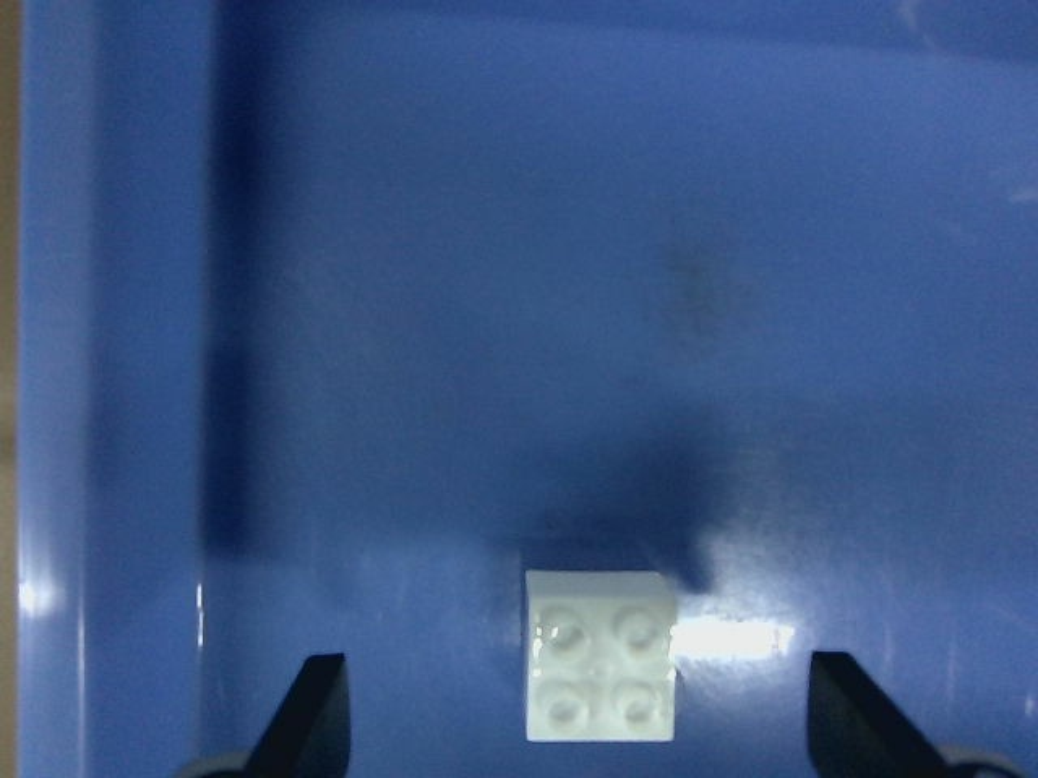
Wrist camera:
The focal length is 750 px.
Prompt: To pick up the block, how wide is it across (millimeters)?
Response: 31 mm

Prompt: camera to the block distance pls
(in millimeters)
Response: 160 mm

